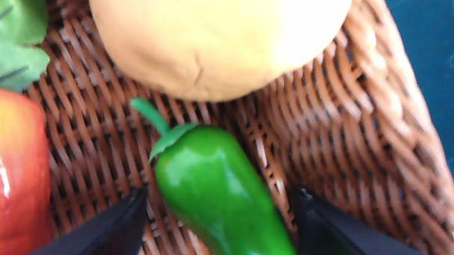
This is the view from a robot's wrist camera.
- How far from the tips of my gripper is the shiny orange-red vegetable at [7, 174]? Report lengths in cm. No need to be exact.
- roughly 7 cm
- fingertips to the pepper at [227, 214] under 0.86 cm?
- No.
